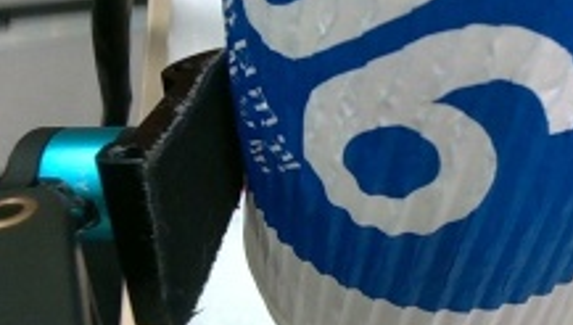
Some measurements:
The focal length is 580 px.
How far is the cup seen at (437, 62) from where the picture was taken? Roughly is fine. 6 centimetres or so.
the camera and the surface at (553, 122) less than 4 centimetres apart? nope
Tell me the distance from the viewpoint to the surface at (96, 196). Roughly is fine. Roughly 9 centimetres from the viewpoint.
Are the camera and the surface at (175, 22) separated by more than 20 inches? nope
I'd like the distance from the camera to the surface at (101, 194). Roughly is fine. 9 centimetres, roughly.
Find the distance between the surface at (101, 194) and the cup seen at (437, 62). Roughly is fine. approx 5 centimetres
